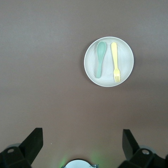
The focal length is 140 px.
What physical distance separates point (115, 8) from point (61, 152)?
690 mm

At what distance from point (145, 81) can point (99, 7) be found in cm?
35.4

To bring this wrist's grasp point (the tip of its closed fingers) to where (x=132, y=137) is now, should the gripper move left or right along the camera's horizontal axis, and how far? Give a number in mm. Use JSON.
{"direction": "right", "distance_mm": 49}

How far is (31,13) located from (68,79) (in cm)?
28.5

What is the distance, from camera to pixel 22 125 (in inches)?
25.29

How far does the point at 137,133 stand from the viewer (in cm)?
64.2

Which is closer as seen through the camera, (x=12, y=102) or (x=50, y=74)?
(x=50, y=74)

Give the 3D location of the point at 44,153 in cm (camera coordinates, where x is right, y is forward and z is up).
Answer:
(-19.9, 68.3, -35.0)

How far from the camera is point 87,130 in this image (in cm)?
64.3

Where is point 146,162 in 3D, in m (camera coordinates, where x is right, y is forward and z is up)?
(0.044, 0.092, -0.055)

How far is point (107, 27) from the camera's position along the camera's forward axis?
524 millimetres

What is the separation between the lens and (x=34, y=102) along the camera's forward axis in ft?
2.003

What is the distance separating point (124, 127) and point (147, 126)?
4.48 inches

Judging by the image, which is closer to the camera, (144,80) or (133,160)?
(133,160)

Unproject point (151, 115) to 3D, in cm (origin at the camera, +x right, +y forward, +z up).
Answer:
(31.9, 61.6, -14.9)

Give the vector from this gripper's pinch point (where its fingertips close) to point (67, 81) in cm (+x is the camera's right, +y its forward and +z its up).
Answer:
(-6.6, 41.9, 7.4)

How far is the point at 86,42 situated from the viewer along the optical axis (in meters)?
0.541

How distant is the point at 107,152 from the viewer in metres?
0.673

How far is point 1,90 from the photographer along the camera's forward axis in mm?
599

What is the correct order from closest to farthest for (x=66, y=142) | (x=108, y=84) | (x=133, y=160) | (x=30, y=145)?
(x=133, y=160), (x=30, y=145), (x=108, y=84), (x=66, y=142)

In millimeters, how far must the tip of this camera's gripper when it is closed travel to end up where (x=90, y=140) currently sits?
537

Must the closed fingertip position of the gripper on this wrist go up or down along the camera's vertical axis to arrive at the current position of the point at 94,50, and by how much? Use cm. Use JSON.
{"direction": "up", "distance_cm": 19.7}

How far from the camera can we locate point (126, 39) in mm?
533

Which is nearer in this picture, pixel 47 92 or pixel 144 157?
pixel 144 157

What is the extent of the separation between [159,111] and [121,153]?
285mm

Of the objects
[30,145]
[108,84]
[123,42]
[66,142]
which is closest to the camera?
[30,145]
